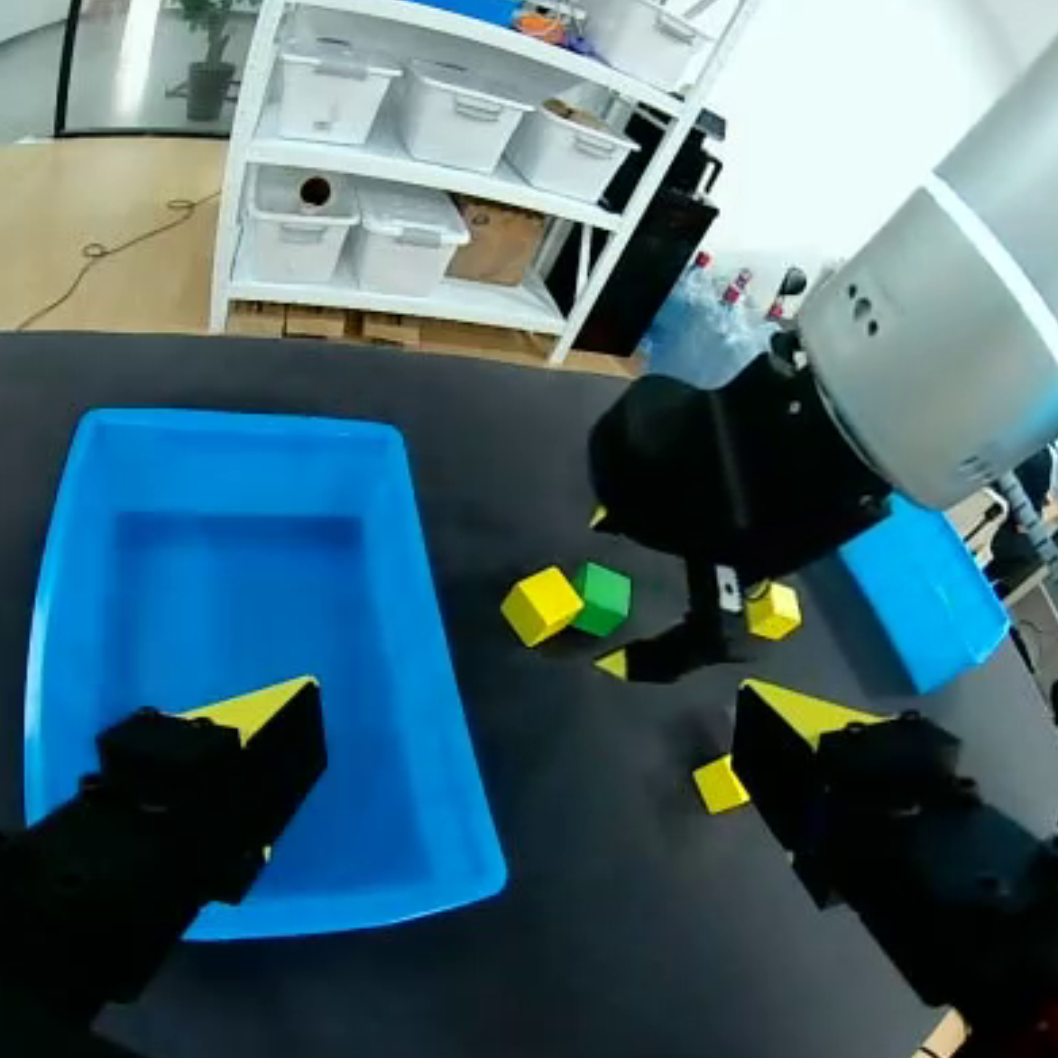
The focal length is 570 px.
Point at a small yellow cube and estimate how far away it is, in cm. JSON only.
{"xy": [721, 791], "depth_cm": 28.1}
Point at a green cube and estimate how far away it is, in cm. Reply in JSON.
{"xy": [604, 591], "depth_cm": 33.4}
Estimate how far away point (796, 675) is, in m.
0.39
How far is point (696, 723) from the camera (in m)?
0.33
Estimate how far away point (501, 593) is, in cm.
33.7
